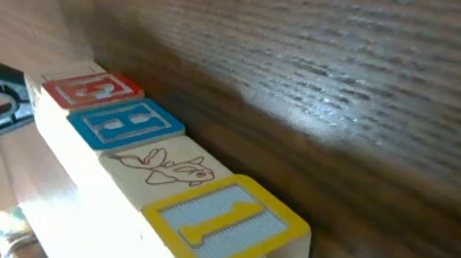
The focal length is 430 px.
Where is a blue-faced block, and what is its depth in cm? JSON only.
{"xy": [127, 124], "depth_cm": 14.0}
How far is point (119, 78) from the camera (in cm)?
17.1
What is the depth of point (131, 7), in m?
0.150
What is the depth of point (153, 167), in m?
0.123
